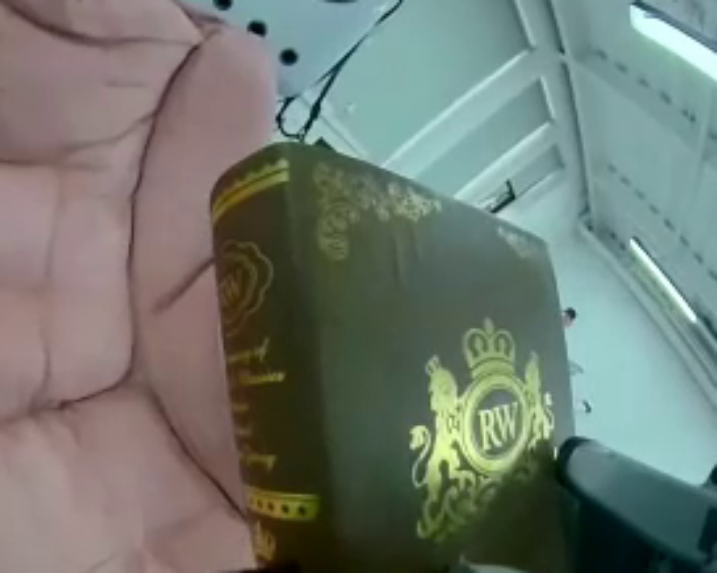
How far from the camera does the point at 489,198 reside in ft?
15.635

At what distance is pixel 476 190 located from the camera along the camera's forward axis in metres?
4.517

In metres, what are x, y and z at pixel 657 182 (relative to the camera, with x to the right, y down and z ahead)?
(2.939, -1.158, 3.485)

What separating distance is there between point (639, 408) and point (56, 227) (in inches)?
230.05

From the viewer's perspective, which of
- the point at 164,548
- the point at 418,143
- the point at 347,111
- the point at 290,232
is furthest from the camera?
the point at 418,143

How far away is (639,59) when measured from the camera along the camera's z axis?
8.589 ft

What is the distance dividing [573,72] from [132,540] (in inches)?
172.59

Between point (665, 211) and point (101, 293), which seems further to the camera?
point (665, 211)

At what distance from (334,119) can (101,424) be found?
2.490 meters

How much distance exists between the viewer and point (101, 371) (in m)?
0.459

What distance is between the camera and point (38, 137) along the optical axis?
352mm

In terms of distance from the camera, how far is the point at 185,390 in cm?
48.5

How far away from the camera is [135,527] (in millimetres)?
397

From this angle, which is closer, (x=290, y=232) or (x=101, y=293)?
(x=290, y=232)

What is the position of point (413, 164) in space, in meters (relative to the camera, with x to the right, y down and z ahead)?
(0.506, -1.144, 3.714)

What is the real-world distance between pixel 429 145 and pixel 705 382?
4.228 m

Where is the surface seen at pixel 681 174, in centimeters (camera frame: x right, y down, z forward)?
(281.4, -111.8, 301.0)

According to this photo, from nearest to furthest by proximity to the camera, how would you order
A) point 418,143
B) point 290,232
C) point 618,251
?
point 290,232, point 418,143, point 618,251

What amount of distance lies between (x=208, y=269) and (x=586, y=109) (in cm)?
443.1

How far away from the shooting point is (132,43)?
0.386 m

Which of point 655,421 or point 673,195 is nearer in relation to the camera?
point 673,195

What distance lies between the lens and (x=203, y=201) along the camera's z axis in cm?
51.0

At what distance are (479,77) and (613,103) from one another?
1293mm
